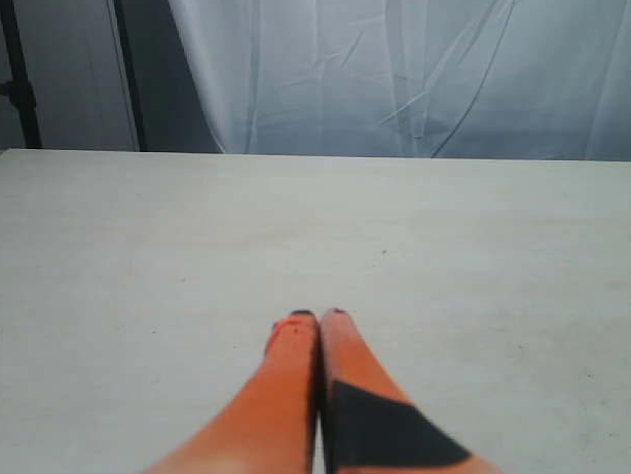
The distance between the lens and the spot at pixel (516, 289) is 44.3 centimeters.
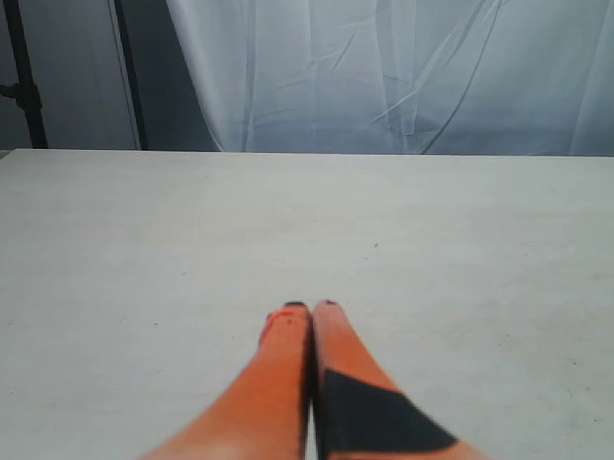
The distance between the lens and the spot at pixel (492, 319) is 39.9 centimeters.
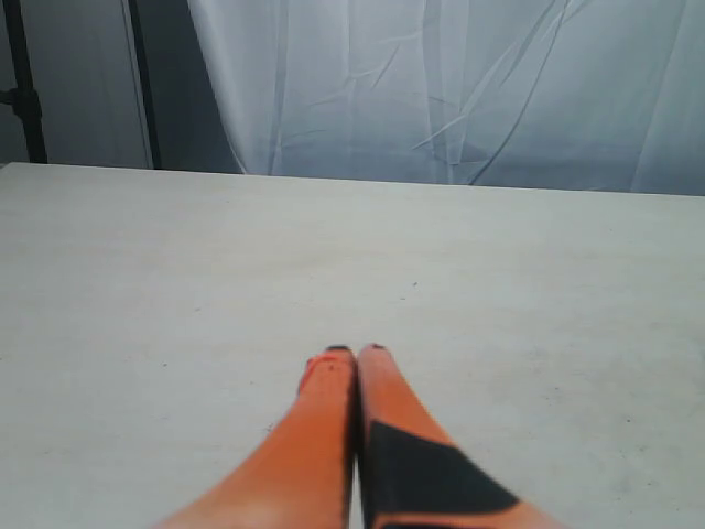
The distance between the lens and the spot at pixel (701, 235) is 59.9 centimeters.
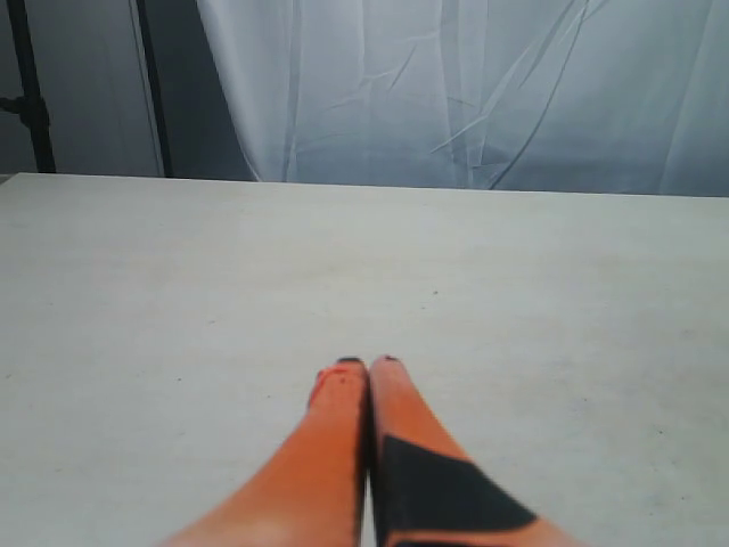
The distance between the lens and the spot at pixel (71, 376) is 38.6 centimeters.
